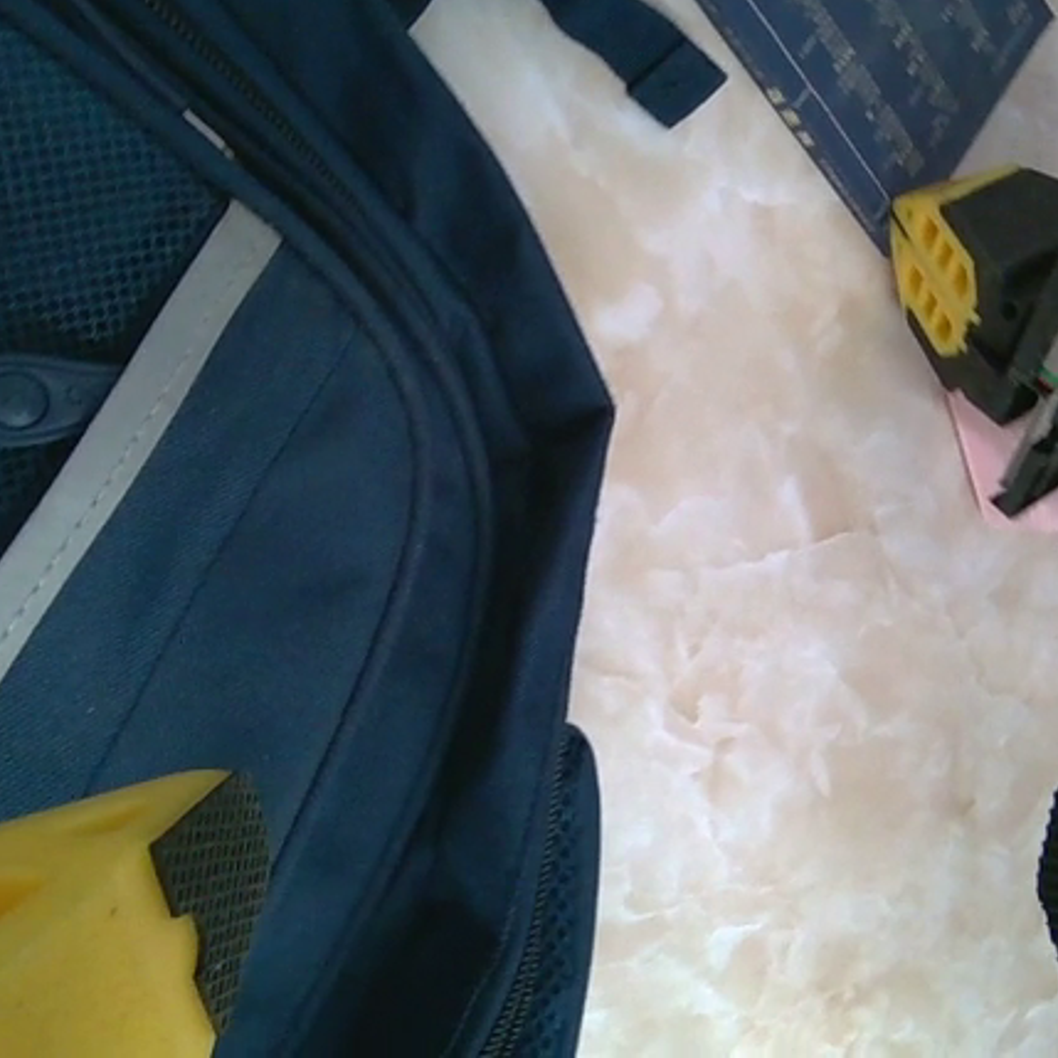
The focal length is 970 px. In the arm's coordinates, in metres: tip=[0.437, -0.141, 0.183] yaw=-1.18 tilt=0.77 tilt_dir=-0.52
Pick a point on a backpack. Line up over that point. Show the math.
Backpack: at (245, 403)
Going straight down, the gripper lands at: (332, 665)
Error right in the picture ≈ -0.015 m
Error up in the picture ≈ 0.045 m
Picture right, in the arm's axes = (cos(yaw), sin(yaw)) = (cos(-1.18), sin(-1.18)) = (0.381, -0.925)
Picture up, in the arm's axes = (-sin(yaw), cos(yaw)) = (0.925, 0.381)
Move = error right · picture right + error up · picture up = -0.015 · (0.381, -0.925) + 0.045 · (0.925, 0.381) = (0.036, 0.031) m
Target = tip + move = (0.437, -0.141) + (0.036, 0.031) = (0.473, -0.110) m
Distance to move = √(0.036² + 0.031²) = 0.048 m
Already lined up (within 0.02 m)? 0.048 ≥ 0.02, so no
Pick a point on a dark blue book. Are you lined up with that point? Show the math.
Dark blue book: at (879, 3)
Going straight down, the gripper lands at: (332, 665)
Error right in the picture ≈ 0.204 m
Error up in the picture ≈ 0.192 m
Picture right, in the arm's axes = (cos(yaw), sin(yaw)) = (cos(-1.18), sin(-1.18)) = (0.381, -0.925)
Picture up, in the arm's axes = (-sin(yaw), cos(yaw)) = (0.925, 0.381)
Move = error right · picture right + error up · picture up = 0.204 · (0.381, -0.925) + 0.192 · (0.925, 0.381) = (0.255, -0.116) m
Target = tip + move = (0.437, -0.141) + (0.255, -0.116) = (0.692, -0.257) m
Distance to move = √(0.255² + (-0.116)²) = 0.280 m
Lined up (within 0.02 m)? 0.280 ≥ 0.02, so no
